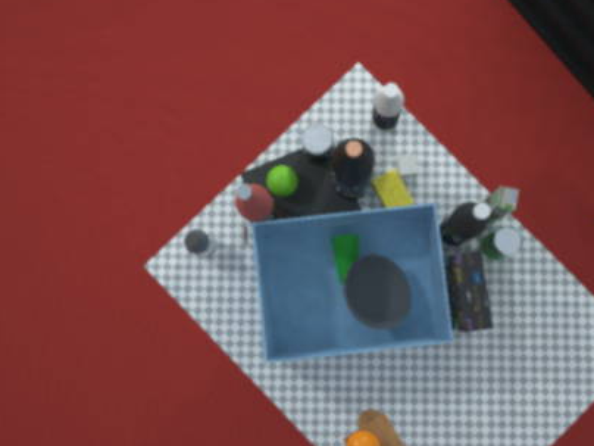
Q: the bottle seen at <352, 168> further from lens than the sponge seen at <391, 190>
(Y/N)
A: N
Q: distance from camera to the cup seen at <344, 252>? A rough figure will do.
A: Roughly 1.4 meters
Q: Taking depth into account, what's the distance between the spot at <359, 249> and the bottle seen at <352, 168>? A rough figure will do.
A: Roughly 0.3 meters
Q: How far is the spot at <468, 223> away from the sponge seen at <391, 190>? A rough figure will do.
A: Roughly 0.3 meters
